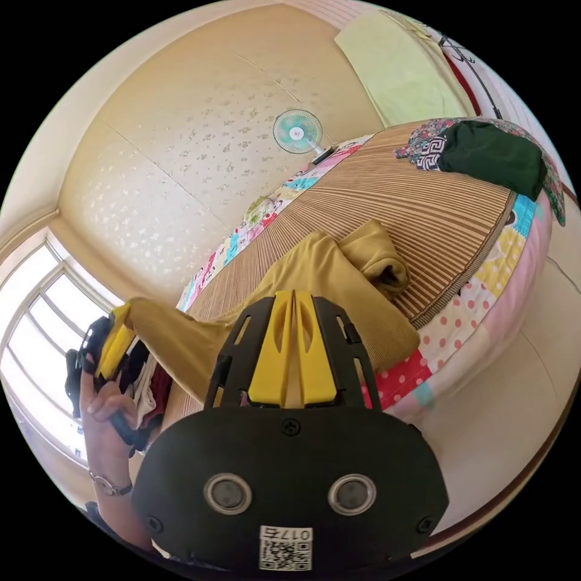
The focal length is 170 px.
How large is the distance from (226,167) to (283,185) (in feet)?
2.002

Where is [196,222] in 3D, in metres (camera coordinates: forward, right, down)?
(1.534, -0.992, -0.782)

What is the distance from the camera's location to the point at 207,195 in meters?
1.416

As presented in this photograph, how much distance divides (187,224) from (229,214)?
1.553ft

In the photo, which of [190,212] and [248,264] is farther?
[190,212]

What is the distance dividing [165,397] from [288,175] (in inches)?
78.43

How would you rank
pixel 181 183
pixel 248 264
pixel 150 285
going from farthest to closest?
1. pixel 150 285
2. pixel 181 183
3. pixel 248 264

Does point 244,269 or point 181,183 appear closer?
point 244,269

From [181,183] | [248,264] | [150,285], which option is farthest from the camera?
[150,285]

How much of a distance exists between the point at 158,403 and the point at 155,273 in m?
1.822

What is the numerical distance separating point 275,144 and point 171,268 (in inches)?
70.18

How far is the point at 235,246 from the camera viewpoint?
1159 mm

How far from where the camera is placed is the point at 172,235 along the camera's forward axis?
152.9 centimetres

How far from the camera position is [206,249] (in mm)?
1716

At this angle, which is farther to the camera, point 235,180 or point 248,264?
point 235,180

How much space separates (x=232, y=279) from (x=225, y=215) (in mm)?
1208

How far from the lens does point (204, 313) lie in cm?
75.2

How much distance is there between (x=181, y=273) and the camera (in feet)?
5.867

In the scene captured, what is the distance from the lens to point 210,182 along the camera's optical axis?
135.3cm

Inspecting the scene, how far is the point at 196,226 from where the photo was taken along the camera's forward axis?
1.553 metres

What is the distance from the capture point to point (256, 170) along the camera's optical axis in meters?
1.399

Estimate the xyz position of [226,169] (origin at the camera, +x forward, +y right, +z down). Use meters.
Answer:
(1.319, -0.629, -1.249)

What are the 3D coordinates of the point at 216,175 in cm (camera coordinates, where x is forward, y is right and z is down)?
(133.2, -72.8, -119.1)
